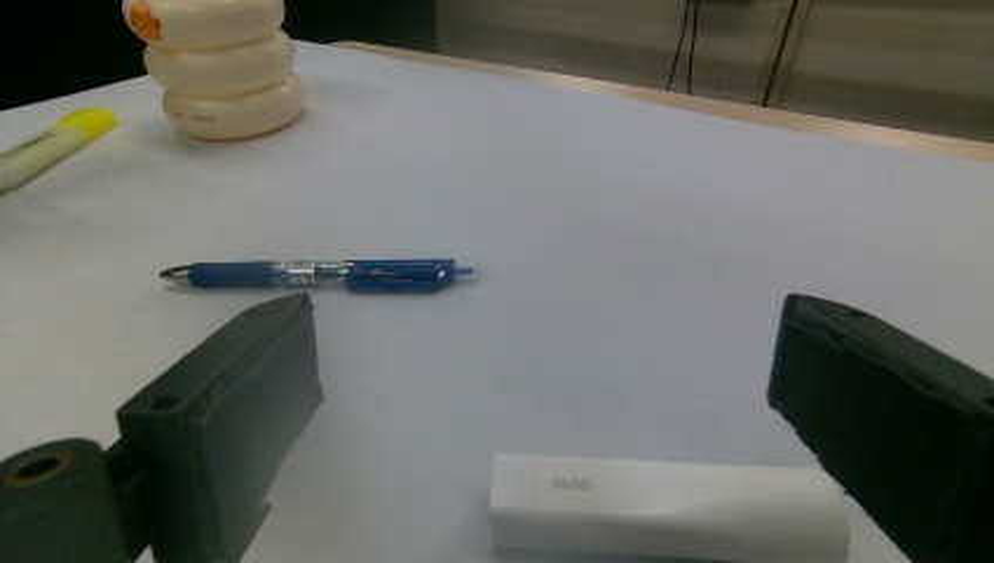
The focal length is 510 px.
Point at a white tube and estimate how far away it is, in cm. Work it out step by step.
Position in the image: (718, 512)
Edge pixels: (490, 502), (844, 518)
Size in pixels = √((844 − 490)² + (518 − 502)²) = 354 px
Physical size ≈ 8.6 cm
Distance = focal length × physical size ÷ size in pixels = 510 × 8.6 ÷ 354 = 12.4 cm
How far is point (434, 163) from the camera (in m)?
0.34
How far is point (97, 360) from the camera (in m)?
0.20
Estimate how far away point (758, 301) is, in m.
0.22
